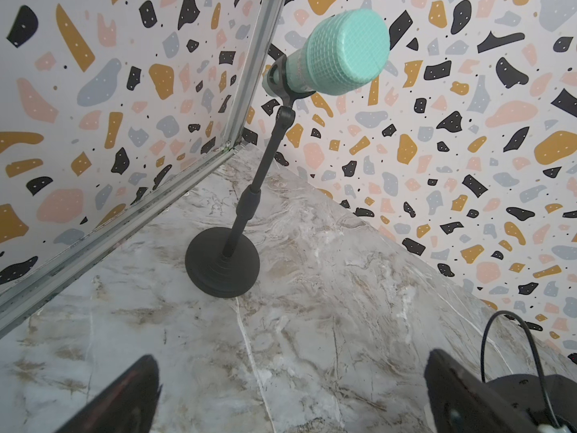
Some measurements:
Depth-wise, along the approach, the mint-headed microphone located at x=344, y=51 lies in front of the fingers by twelve centimetres.
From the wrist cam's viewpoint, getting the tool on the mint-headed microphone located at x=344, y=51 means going up.
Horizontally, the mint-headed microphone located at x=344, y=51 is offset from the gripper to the right.
